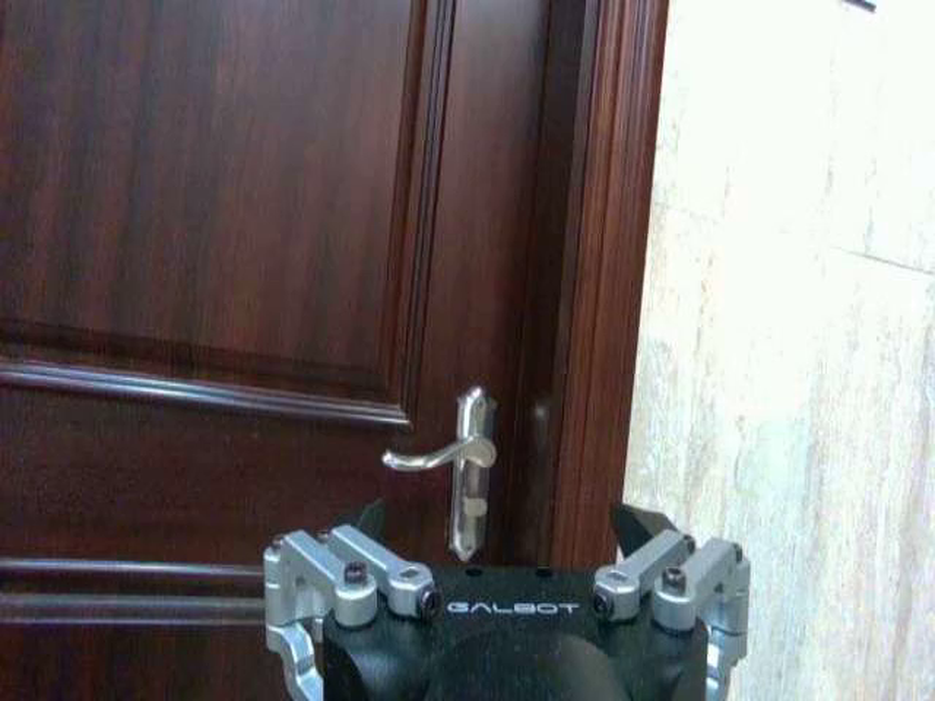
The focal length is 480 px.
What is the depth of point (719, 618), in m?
0.14
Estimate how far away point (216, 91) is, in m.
0.46
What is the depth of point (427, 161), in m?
0.51
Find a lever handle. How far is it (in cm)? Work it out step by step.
Position in the image: (475, 449)
Opposite edges: (383, 456), (495, 451)
Apparent span = sqrt((495 - 383)^2 + (456 - 451)^2) = 112 px
True span ≈ 11.3 cm
Distance = focal length * true span / apparent span = 480 * 11.3 / 112 = 48.4 cm
